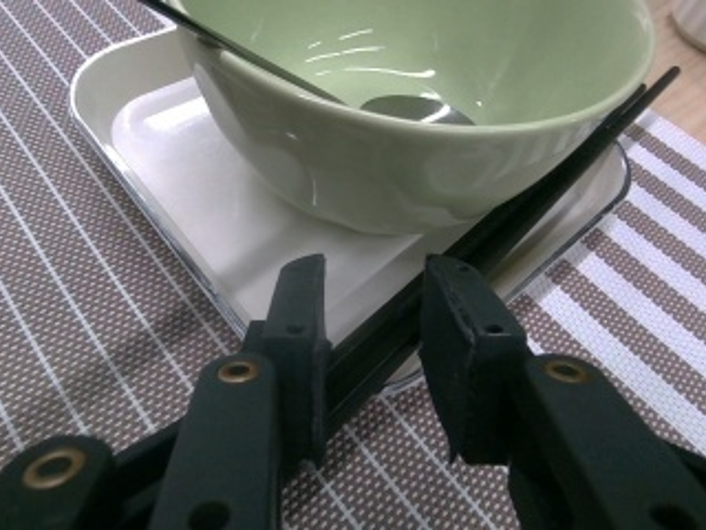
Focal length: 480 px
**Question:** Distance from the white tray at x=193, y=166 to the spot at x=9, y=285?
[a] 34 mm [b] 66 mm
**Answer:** b

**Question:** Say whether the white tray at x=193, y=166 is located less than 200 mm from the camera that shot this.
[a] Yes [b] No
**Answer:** a

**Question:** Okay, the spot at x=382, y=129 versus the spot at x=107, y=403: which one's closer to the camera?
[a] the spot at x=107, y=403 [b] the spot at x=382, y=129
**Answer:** b

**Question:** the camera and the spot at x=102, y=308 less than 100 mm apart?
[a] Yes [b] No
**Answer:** b

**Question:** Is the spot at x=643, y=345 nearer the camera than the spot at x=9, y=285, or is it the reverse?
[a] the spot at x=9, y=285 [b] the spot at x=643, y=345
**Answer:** a

